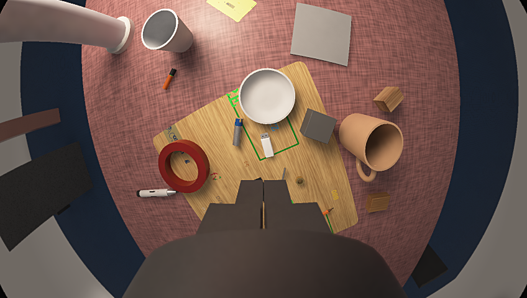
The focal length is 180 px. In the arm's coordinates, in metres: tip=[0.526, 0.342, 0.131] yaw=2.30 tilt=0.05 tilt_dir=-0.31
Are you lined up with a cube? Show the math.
Cube: pixel (317, 126)
Going straight down, the gripper lands at: (268, 129)
Error right in the picture: about 0.080 m
Error up in the picture: about 0.014 m
Picture right, in the arm's axes = (cos(yaw), sin(yaw)) = (cos(2.30), sin(2.30)) = (-0.666, 0.746)
Picture up, in the arm's axes = (-sin(yaw), cos(yaw)) = (-0.746, -0.666)
Move = error right * picture right + error up * picture up = 0.080 * (-0.666, 0.746) + 0.014 * (-0.746, -0.666) = (-0.064, 0.050) m
Goal = tip + move = (0.526, 0.342) + (-0.064, 0.050) = (0.462, 0.392) m
Length of the move = sqrt((-0.064)^2 + 0.050^2) = 0.081 m
Lined up (within 0.02 m)? 0.081 >= 0.02, so no
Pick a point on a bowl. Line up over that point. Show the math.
Bowl: pixel (266, 95)
Going straight down, the gripper lands at: (268, 129)
Error right in the picture: about -0.003 m
Error up in the picture: about 0.060 m
Picture right, in the arm's axes = (cos(yaw), sin(yaw)) = (cos(2.30), sin(2.30)) = (-0.666, 0.746)
Picture up, in the arm's axes = (-sin(yaw), cos(yaw)) = (-0.746, -0.666)
Move = error right * picture right + error up * picture up = -0.003 * (-0.666, 0.746) + 0.060 * (-0.746, -0.666) = (-0.043, -0.042) m
Goal = tip + move = (0.526, 0.342) + (-0.043, -0.042) = (0.483, 0.300) m
Length of the move = sqrt((-0.043)^2 + (-0.042)^2) = 0.060 m
Lined up to begin with (within 0.02 m)? 0.060 >= 0.02, so no
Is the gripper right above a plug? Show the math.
Plug: pixel (266, 144)
Going straight down, the gripper lands at: (268, 129)
Error right in the picture: about -0.003 m
Error up in the picture: about -0.027 m
Picture right, in the arm's axes = (cos(yaw), sin(yaw)) = (cos(2.30), sin(2.30)) = (-0.666, 0.746)
Picture up, in the arm's axes = (-sin(yaw), cos(yaw)) = (-0.746, -0.666)
Move = error right * picture right + error up * picture up = -0.003 * (-0.666, 0.746) + (-0.027) * (-0.746, -0.666) = (0.022, 0.016) m
Goal = tip + move = (0.526, 0.342) + (0.022, 0.016) = (0.548, 0.358) m
Length of the move = sqrt(0.022^2 + 0.016^2) = 0.027 m
Lined up (within 0.02 m)? 0.027 >= 0.02, so no
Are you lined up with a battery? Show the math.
Battery: pixel (237, 131)
Going straight down, the gripper lands at: (268, 129)
Error right in the picture: about -0.054 m
Error up in the picture: about -0.002 m
Picture right, in the arm's axes = (cos(yaw), sin(yaw)) = (cos(2.30), sin(2.30)) = (-0.666, 0.746)
Picture up, in the arm's axes = (-sin(yaw), cos(yaw)) = (-0.746, -0.666)
Move = error right * picture right + error up * picture up = -0.054 * (-0.666, 0.746) + (-0.002) * (-0.746, -0.666) = (0.037, -0.039) m
Goal = tip + move = (0.526, 0.342) + (0.037, -0.039) = (0.563, 0.303) m
Length of the move = sqrt(0.037^2 + (-0.039)^2) = 0.054 m
Lined up (within 0.02 m)? 0.054 >= 0.02, so no
